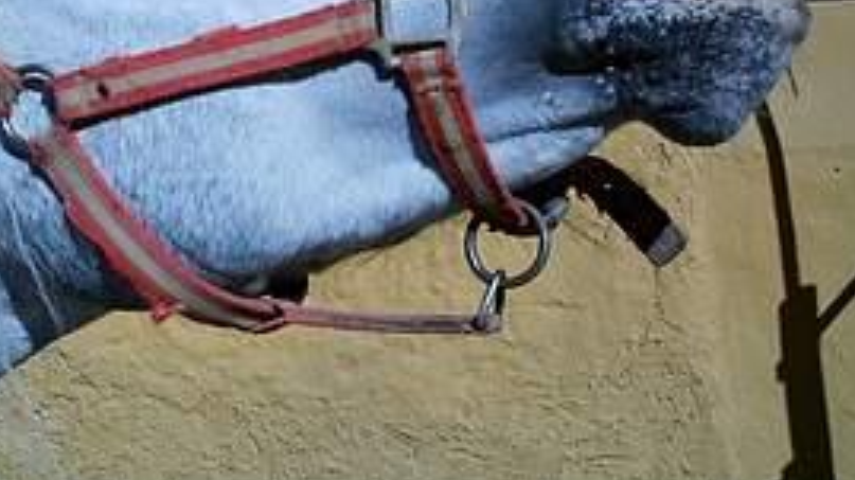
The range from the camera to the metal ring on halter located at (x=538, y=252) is 44.5 in.
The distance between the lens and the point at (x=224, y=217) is 41.8 in.
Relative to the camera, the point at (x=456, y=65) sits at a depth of 41.8 in.
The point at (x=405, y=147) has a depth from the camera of 42.3 in.
